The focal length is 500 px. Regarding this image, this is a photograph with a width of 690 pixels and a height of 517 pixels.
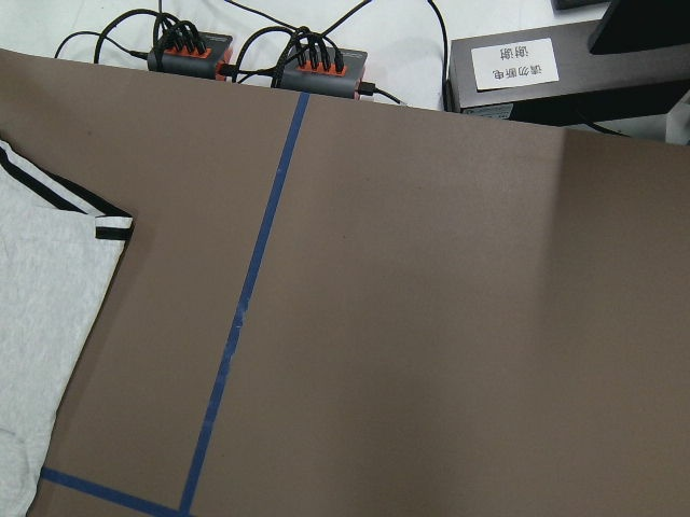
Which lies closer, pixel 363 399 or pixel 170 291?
pixel 363 399

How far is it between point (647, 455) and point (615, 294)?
0.408ft

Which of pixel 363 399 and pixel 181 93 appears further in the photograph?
pixel 181 93

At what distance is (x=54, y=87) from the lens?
538 mm

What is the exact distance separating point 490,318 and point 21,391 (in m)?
0.43

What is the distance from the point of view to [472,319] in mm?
420

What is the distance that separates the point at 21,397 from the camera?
1.492ft

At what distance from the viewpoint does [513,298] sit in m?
0.42

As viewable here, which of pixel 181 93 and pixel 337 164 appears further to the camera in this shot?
pixel 181 93

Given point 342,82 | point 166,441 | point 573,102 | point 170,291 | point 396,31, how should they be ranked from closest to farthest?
point 166,441 < point 170,291 < point 573,102 < point 342,82 < point 396,31

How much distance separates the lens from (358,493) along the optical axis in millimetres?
399

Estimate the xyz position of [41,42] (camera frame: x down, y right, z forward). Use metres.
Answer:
(-0.298, -0.423, 0.689)

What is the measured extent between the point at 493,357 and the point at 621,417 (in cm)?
10.5

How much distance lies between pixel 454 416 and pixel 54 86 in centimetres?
52.8

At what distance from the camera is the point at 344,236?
0.45 meters

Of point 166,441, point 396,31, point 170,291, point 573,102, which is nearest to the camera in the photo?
point 166,441

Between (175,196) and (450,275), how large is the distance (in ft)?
0.90

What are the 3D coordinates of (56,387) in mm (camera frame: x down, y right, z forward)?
(118, -261, 449)

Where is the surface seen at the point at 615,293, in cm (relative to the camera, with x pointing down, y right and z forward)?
(3.0, 22.1, 40.9)

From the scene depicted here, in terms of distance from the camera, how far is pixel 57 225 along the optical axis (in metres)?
0.50

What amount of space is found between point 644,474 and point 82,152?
1.920ft

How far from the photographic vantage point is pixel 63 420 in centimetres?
45.1

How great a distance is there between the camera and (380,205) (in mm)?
454
